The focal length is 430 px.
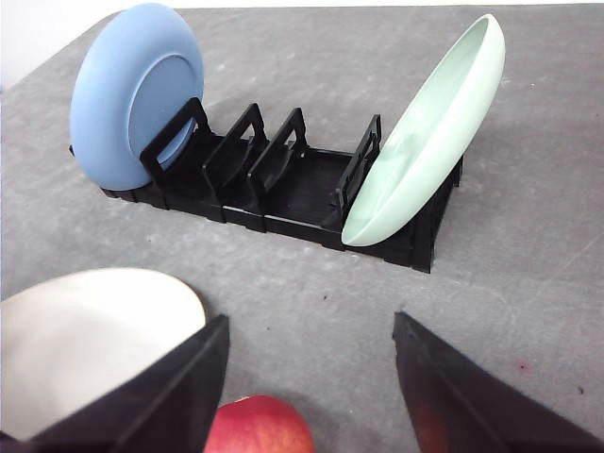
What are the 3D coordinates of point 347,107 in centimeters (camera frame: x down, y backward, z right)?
(-15.0, -54.0, 4.7)

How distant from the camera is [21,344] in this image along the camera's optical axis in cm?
40.3

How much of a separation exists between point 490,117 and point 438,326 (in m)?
0.261

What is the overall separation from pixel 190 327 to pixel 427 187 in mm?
233

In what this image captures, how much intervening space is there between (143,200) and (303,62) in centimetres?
31.3

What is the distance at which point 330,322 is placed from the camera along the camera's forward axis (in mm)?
354

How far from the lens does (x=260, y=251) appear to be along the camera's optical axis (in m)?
0.418

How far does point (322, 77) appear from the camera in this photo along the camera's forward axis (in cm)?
59.6

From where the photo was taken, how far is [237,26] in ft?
2.492

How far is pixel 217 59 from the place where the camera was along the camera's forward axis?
0.694 metres

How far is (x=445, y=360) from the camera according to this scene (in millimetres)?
95

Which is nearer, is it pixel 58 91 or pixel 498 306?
pixel 498 306

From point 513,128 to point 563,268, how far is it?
0.177m

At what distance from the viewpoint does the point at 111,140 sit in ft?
1.301

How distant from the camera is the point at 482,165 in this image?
42.9 cm

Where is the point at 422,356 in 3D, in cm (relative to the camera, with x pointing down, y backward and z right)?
(3.0, -9.7, 2.5)

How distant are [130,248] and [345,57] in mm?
396

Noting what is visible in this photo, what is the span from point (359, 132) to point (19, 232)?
1.387ft

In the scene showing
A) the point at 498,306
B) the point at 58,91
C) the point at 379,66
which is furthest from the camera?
the point at 58,91

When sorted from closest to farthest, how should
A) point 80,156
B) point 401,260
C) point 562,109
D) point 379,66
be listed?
1. point 401,260
2. point 80,156
3. point 562,109
4. point 379,66

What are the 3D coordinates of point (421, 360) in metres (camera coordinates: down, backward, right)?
(0.031, -0.098, 0.025)

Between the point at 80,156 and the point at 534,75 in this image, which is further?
the point at 534,75

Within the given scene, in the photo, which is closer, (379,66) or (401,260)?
(401,260)
